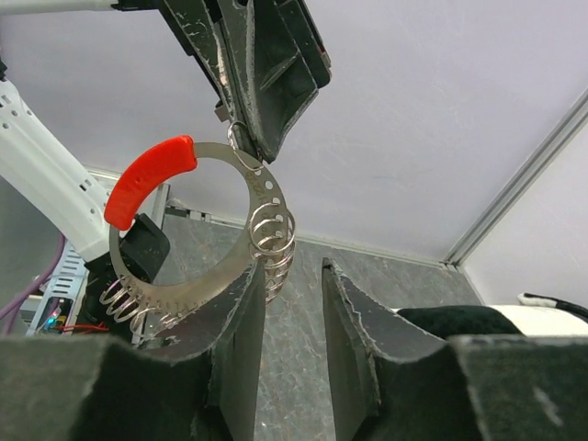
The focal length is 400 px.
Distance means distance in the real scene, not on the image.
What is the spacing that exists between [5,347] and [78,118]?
0.75 metres

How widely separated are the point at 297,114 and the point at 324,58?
0.04 metres

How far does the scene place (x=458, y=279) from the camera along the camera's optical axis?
0.92 m

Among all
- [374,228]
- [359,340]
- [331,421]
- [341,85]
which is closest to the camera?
[359,340]

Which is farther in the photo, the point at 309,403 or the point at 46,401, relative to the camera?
the point at 309,403

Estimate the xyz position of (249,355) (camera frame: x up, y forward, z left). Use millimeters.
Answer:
(-33, 97, 11)

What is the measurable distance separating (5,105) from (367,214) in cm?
68.8

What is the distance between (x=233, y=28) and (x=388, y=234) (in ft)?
2.66

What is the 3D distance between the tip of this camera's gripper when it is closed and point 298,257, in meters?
0.62

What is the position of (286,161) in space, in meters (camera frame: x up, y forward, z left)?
(0.116, 0.781, 0.015)

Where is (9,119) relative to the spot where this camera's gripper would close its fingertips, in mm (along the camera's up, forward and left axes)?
(114, 231, 272)

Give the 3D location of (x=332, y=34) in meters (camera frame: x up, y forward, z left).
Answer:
(0.300, 0.639, -0.062)

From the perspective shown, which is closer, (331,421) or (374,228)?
(331,421)

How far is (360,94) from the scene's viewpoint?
71.2cm

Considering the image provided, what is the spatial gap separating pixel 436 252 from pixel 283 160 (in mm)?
491

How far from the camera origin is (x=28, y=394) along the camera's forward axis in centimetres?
3.1

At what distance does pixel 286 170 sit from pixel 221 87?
60.9 cm

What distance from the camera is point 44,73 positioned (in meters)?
0.62

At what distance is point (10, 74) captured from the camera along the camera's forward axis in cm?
61.9

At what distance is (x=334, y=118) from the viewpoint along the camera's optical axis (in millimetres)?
740

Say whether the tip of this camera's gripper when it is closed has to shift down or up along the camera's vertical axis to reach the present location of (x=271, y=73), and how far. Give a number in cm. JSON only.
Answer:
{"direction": "up", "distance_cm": 9.5}

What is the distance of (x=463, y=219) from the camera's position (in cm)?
94.8

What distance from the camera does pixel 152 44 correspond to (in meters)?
0.61

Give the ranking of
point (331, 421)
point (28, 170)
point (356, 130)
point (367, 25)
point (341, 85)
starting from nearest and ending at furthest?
1. point (28, 170)
2. point (331, 421)
3. point (367, 25)
4. point (341, 85)
5. point (356, 130)

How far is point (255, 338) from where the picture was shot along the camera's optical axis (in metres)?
0.11

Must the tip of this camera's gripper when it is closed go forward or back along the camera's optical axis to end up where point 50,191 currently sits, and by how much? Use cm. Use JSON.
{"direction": "forward", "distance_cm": 25.3}

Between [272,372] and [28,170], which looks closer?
[28,170]
